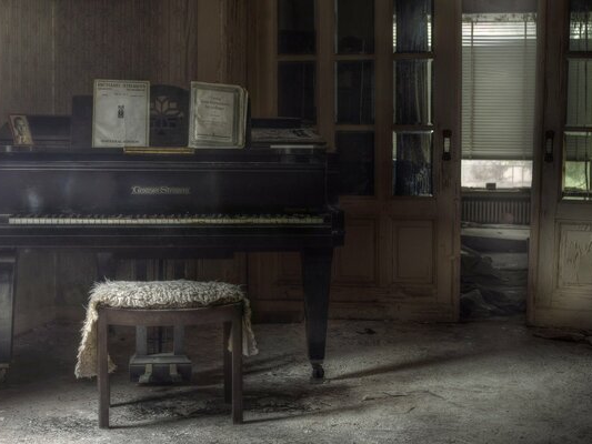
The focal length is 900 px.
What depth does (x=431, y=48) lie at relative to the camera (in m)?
5.36

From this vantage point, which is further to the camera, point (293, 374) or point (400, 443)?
point (293, 374)

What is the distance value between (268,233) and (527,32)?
8730 mm

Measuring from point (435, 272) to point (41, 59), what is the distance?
2.64m

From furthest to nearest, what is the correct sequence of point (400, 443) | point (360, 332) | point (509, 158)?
point (509, 158), point (360, 332), point (400, 443)

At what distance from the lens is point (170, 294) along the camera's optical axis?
10.9ft

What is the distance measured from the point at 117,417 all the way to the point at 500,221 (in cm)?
818

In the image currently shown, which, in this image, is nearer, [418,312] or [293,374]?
[293,374]

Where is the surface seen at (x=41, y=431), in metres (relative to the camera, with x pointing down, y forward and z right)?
(0.78, 3.37, -0.95)

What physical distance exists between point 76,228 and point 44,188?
29 centimetres

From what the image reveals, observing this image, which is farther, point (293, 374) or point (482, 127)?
point (482, 127)

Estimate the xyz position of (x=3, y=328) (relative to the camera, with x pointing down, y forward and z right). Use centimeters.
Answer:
(46, 390, -126)

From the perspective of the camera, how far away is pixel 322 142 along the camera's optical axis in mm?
4023

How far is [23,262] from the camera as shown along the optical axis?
5.19 meters

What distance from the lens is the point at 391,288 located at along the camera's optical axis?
18.0 ft

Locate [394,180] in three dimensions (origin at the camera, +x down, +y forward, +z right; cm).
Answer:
(-25, 546, 60)

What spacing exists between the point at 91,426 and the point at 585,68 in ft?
11.2

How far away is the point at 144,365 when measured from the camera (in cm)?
393

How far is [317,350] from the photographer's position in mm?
4031

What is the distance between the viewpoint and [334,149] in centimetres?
546

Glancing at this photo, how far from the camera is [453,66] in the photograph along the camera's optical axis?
5332 mm

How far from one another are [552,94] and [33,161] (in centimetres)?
293

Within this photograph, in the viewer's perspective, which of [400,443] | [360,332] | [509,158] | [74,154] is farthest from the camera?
[509,158]
